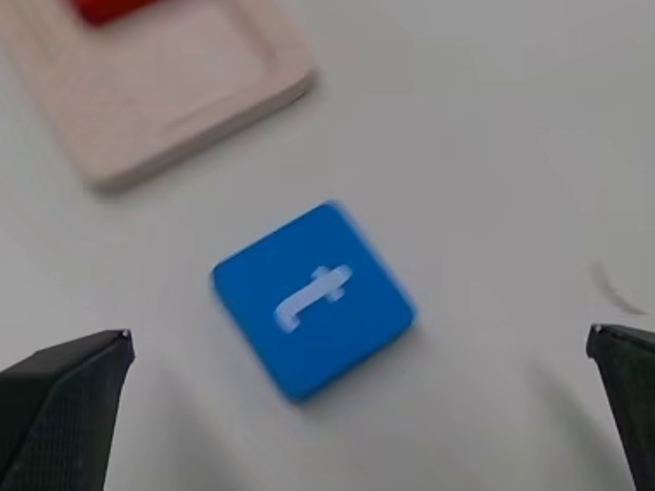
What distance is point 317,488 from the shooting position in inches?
5.14

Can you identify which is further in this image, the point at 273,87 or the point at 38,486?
the point at 273,87

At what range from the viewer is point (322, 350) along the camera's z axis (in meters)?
0.133

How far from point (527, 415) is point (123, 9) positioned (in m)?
0.130

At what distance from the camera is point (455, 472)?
5.35 inches

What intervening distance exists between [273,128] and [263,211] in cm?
2.2

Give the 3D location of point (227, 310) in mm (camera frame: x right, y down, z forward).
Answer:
(-21, 14, 142)

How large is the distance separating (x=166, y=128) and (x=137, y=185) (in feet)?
0.048

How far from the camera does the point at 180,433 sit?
13.0cm

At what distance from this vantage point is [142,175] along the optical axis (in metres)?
0.150

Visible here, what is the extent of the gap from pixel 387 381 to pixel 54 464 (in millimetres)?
83

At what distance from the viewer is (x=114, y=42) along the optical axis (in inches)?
6.32

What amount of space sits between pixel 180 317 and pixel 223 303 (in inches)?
0.43

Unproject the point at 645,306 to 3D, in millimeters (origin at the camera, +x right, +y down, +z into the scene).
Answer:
(72, 14, 158)

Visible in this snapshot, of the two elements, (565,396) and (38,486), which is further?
(565,396)

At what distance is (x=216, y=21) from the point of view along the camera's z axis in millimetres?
168

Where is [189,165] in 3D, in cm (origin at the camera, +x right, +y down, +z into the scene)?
(-3.1, -1.8, 15.4)

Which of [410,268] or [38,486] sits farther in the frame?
[410,268]

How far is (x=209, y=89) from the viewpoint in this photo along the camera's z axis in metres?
0.160

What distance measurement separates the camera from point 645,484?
3.56 inches
